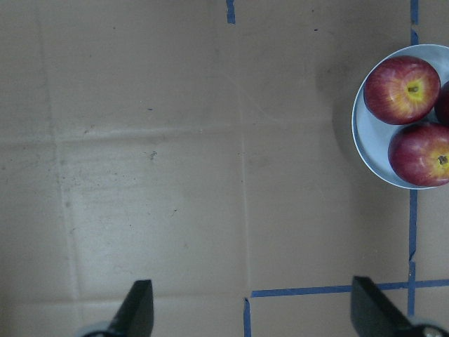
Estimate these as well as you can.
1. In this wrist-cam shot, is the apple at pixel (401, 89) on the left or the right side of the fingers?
Right, as far as I can tell.
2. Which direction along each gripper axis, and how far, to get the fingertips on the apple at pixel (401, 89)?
The gripper should go 179 mm right, 125 mm up and 212 mm forward.
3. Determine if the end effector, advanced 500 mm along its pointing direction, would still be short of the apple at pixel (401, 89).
no
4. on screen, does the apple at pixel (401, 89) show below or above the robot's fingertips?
In the photo, the apple at pixel (401, 89) is above the robot's fingertips.
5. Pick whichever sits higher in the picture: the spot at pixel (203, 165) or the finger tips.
The spot at pixel (203, 165) is higher in the picture.
